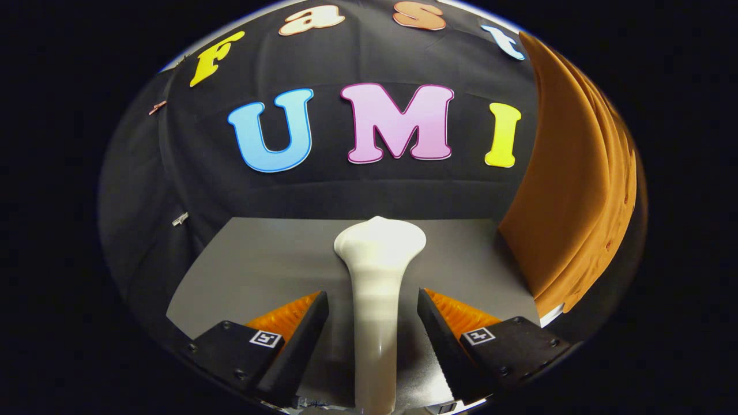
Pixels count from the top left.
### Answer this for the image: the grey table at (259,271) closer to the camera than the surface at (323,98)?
yes

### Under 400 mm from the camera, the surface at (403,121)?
no

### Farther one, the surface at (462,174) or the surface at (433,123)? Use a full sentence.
Between the surface at (462,174) and the surface at (433,123), the greater distance from the camera belongs to the surface at (462,174).

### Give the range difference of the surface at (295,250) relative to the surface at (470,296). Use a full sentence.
The camera's distance to the surface at (295,250) is greater than its distance to the surface at (470,296) by 93 mm.

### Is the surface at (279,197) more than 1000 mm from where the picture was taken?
no

